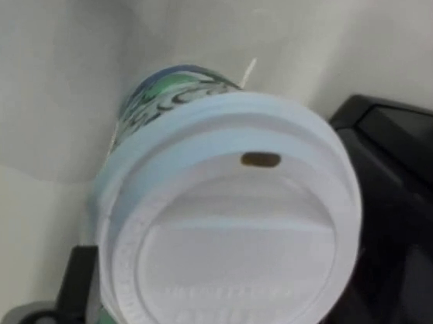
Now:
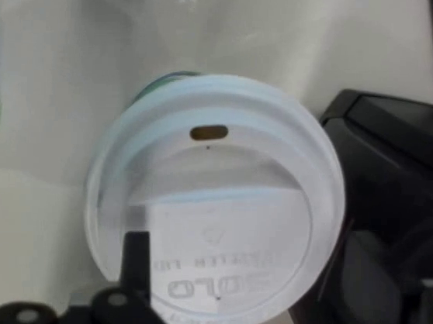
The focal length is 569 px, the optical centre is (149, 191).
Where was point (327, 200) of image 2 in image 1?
[344, 239]
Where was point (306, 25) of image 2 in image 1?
[319, 25]
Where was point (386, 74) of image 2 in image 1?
[399, 79]
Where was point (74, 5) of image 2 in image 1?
out of view
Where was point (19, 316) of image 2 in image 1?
on the gripper
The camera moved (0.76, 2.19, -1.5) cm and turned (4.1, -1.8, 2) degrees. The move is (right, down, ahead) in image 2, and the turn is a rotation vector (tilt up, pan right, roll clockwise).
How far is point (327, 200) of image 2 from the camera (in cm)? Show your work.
Match in image 1: (344, 239)
Lens distortion: small
Corrected for the turn = (344, 239) rotated by (-4.1, 1.8, -2) degrees = (368, 274)
Parallax in y = 274 − 200 = 74 px
Pixels from centre = 274 − 191 = 83 px
Depth = (focal length × move down − pixels from centre × move ahead) ÷ parallax = (569 × 2.19 − 83 × (-1.5)) ÷ 74 = (1246.11 − (-124.5)) ÷ 74 = 1370.61 ÷ 74 = 18.5 cm
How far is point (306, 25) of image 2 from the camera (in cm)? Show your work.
Match in image 1: (319, 25)
Lens distortion: small
Corrected for the turn = (319, 25) rotated by (-4.1, 1.8, -2) degrees = (330, 61)
Parallax in y = 61 − 25 = 36 px
Pixels from centre = 61 − 191 = -130 px
Depth = (focal length × move down − pixels from centre × move ahead) ÷ parallax = (569 × 2.19 − (-130) × (-1.5)) ÷ 36 = (1246.11 − 195) ÷ 36 = 1051.11 ÷ 36 = 29.2 cm
